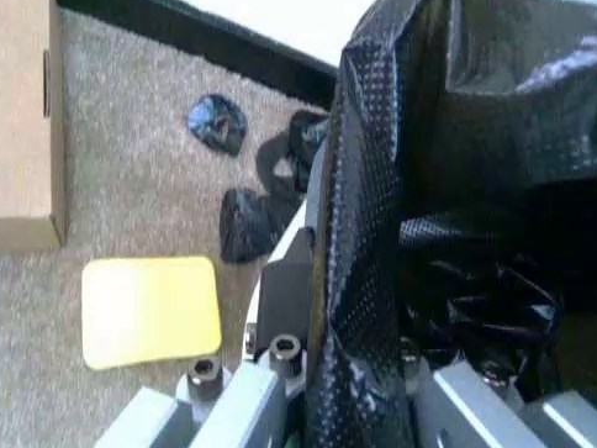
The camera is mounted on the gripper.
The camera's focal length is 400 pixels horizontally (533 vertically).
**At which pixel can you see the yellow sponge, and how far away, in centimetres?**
(152,310), 34 centimetres

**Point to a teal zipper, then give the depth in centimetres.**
I can't answer that: there isn't a teal zipper in the photo.

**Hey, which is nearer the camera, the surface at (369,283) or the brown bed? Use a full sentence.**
I can't see the brown bed here.

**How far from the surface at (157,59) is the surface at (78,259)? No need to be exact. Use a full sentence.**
The surface at (157,59) lies at a distance from the surface at (78,259) of about 19 centimetres.

